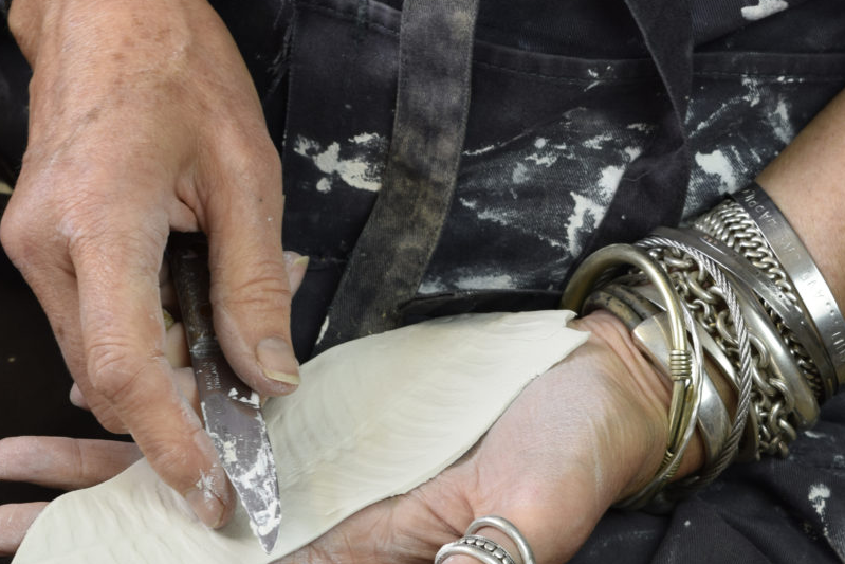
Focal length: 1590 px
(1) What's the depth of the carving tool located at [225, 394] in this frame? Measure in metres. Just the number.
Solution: 0.450
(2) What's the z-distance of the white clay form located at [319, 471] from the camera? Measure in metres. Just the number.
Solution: 0.464
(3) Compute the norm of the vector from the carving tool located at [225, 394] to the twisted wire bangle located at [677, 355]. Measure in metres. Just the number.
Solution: 0.131
